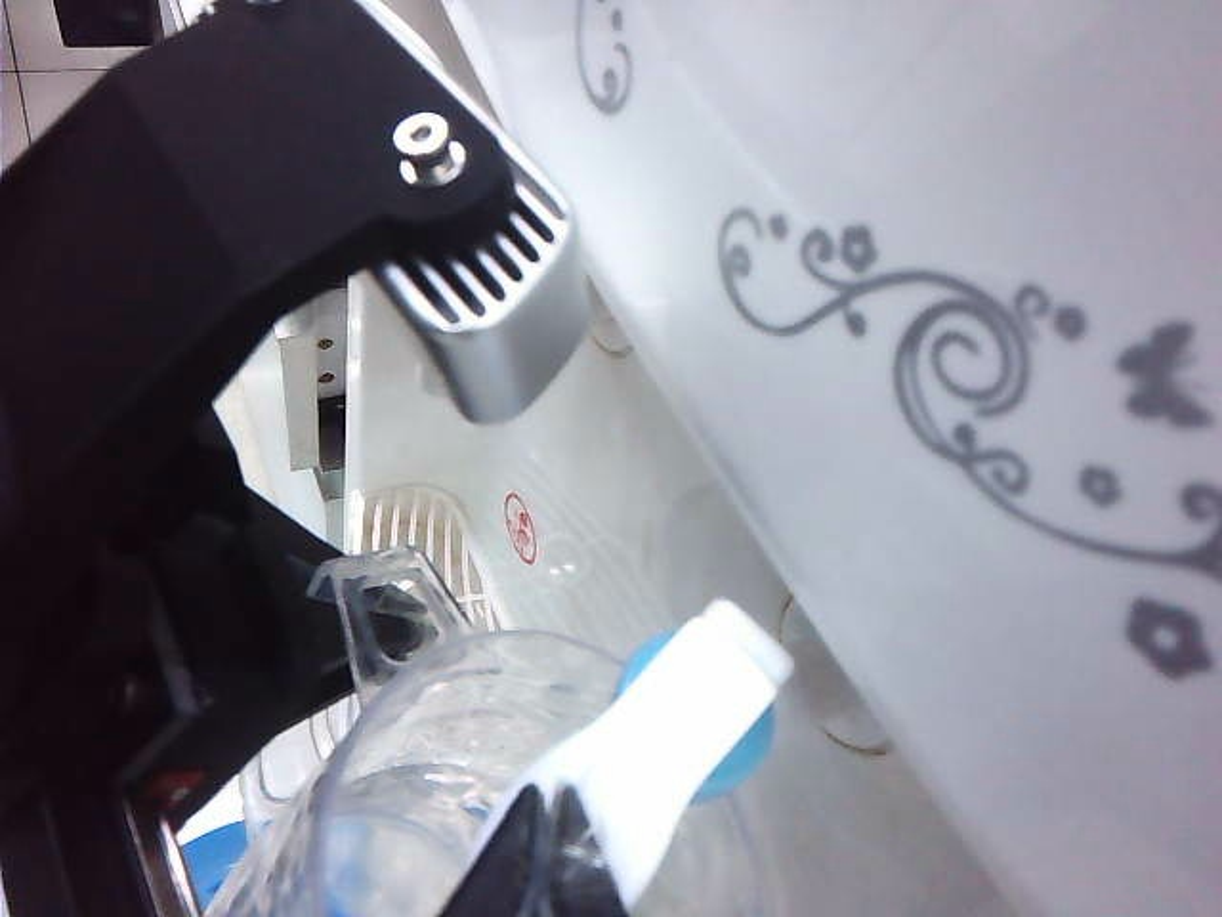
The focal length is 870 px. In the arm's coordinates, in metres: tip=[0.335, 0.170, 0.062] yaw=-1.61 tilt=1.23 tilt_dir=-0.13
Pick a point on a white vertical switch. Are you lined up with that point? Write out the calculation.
White vertical switch: pixel (659, 734)
Spot straight below the gripper: (541, 793)
Error right in the image ~ 0.014 m
Error up in the image ~ 0.009 m
Image right, in the arm's axes = (cos(yaw), sin(yaw)) = (cos(-1.61), sin(-1.61)) = (-0.039, -0.999)
Image up, in the arm's axes = (-sin(yaw), cos(yaw)) = (0.999, -0.039)
Move = error right * image right + error up * image up = 0.014 * (-0.039, -0.999) + 0.009 * (0.999, -0.039) = (0.008, -0.014) m
New position = tip + move = (0.335, 0.170) + (0.008, -0.014) = (0.343, 0.156) m
Distance to move = sqrt(0.008**2 + (-0.014)**2) = 0.016 m
Lined up (within 0.02 m)? 0.016 < 0.02, so yes
